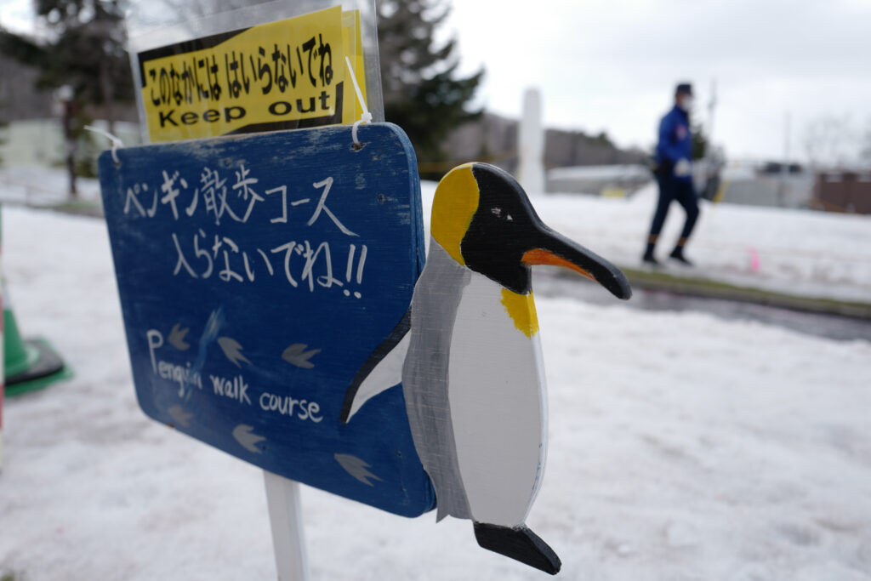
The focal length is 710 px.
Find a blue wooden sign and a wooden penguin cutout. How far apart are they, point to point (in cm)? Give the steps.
Blue wooden sign: pixel (274, 298), depth ~ 90.3 cm
Wooden penguin cutout: pixel (480, 358), depth ~ 76.4 cm
Gap across the image ~ 26.2 cm
Depth gap = 90.3 - 76.4 = 13.9 cm
Total distance = sqrt(gap across the image**2 + depth gap**2) = sqrt(26.2**2 + 13.9**2) = 29.7 cm
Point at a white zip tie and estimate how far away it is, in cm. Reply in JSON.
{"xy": [361, 105], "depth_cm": 79.7}
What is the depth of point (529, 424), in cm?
74.7
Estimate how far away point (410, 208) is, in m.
0.758
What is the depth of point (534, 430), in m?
0.745
